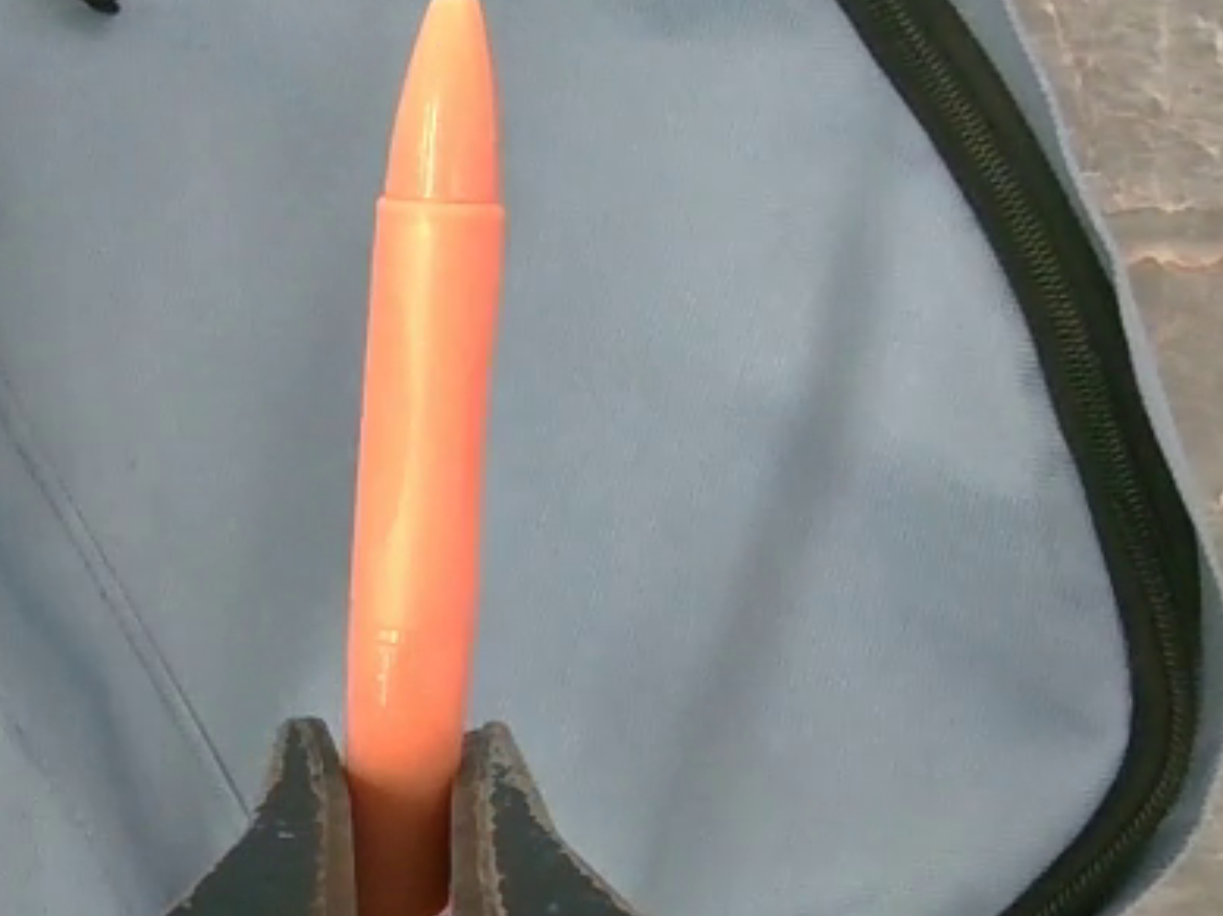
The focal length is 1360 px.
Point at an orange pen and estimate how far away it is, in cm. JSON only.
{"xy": [440, 192], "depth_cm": 11.1}
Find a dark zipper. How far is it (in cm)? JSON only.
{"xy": [920, 42], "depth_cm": 23.8}
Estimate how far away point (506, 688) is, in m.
0.244
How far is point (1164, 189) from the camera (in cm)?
33.2
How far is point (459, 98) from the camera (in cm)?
11.0
